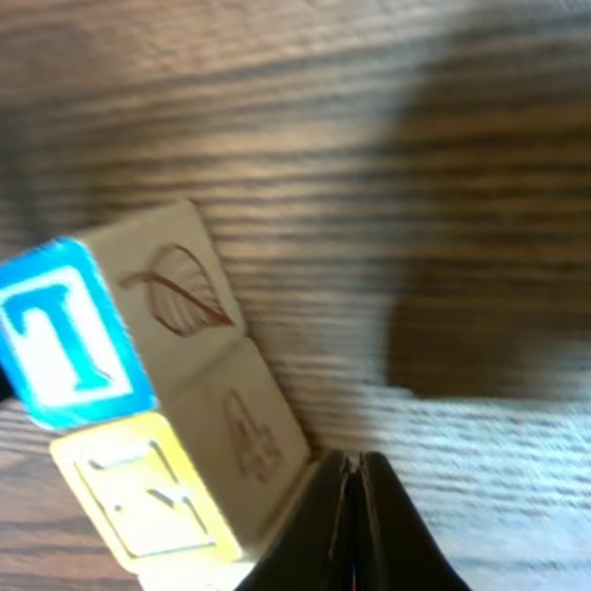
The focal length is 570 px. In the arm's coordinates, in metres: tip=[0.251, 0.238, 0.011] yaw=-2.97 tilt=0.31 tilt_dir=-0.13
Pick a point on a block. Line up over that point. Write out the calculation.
Block: at (109, 317)
Spot straight below the gripper: (383, 414)
Offset right in the image ≈ -0.038 m
Offset up in the image ≈ 0.029 m
Image right, in the arm's axes = (cos(yaw), sin(yaw)) = (cos(-2.97), sin(-2.97)) = (-0.985, -0.171)
Image up, in the arm's axes = (-sin(yaw), cos(yaw)) = (0.171, -0.985)
Move = offset right * image right + offset up * image up = -0.038 * (-0.985, -0.171) + 0.029 * (0.171, -0.985) = (0.042, -0.022) m
Goal = tip + move = (0.251, 0.238) + (0.042, -0.022) = (0.293, 0.216) m
Distance to move = sqrt(0.042^2 + (-0.022)^2) = 0.047 m
Lined up already (within 0.02 m)? 0.047 >= 0.02, so no
